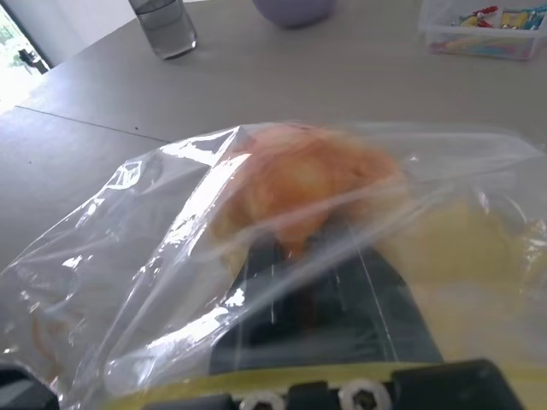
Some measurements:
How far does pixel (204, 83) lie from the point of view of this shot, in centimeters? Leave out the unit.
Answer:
40.8
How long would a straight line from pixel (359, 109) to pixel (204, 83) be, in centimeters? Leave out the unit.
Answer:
20.8
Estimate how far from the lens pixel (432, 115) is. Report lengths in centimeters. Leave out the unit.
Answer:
26.0
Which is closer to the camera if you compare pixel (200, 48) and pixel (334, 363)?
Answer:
pixel (334, 363)
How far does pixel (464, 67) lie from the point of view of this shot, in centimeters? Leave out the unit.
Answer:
29.5
